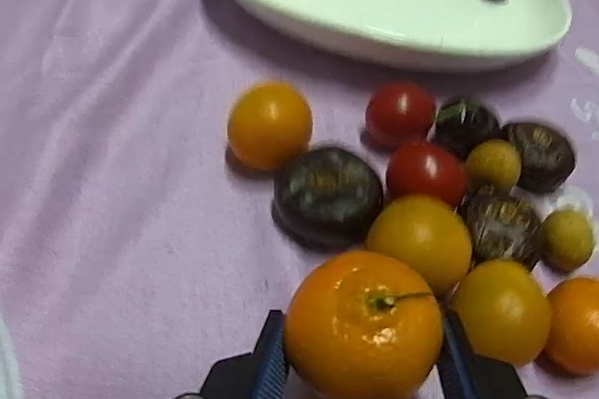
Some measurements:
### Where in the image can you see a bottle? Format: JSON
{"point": null}

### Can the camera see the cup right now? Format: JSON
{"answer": false}

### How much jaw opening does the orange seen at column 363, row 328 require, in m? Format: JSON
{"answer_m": 0.037}

